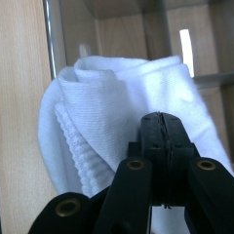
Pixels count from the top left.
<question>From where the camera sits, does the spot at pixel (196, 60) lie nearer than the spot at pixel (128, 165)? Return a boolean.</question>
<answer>false</answer>
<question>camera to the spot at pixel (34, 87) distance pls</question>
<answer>19.8cm</answer>
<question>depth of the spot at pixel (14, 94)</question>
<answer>20.0cm</answer>
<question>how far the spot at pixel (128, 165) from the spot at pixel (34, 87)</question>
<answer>15.3cm</answer>
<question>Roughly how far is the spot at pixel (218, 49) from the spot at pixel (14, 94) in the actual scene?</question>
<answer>18.6cm</answer>
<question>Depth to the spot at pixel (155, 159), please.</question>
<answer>7.9cm</answer>
